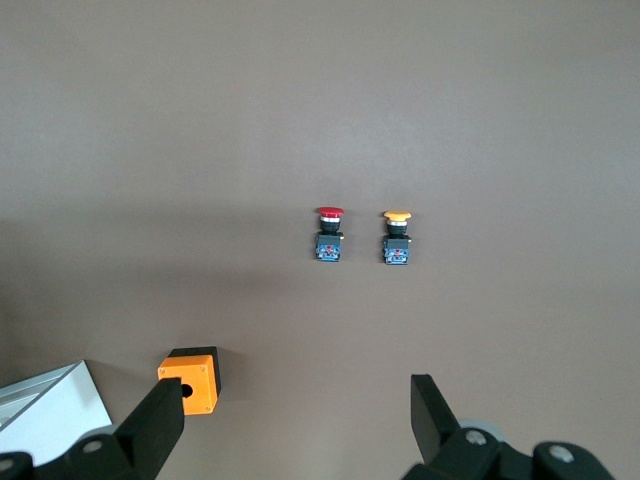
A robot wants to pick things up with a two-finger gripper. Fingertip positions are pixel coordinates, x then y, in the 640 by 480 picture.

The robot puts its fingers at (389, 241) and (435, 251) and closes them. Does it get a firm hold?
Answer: No

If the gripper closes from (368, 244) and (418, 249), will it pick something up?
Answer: Yes

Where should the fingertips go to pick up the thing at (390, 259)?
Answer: [[376, 236], [412, 238]]

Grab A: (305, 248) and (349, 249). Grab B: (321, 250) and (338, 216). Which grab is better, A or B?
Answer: A

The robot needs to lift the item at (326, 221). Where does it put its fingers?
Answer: [[310, 231], [348, 235]]

